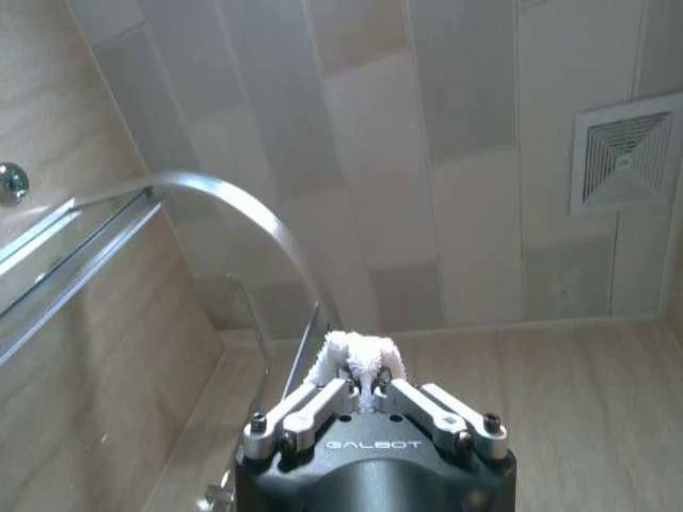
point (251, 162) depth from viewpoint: 1409 mm.
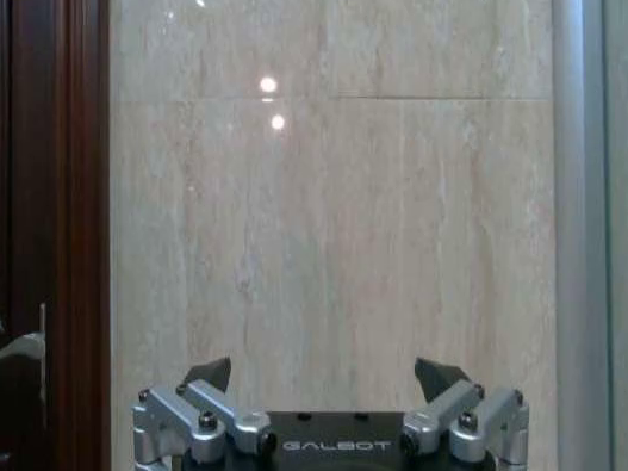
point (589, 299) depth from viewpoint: 409 mm.
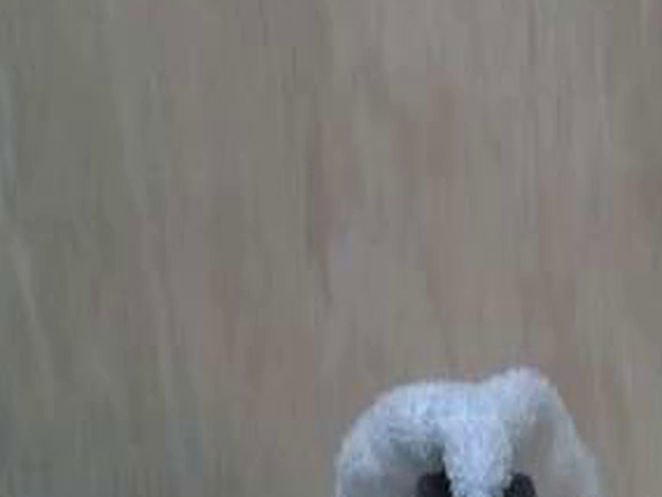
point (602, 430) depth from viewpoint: 316 mm.
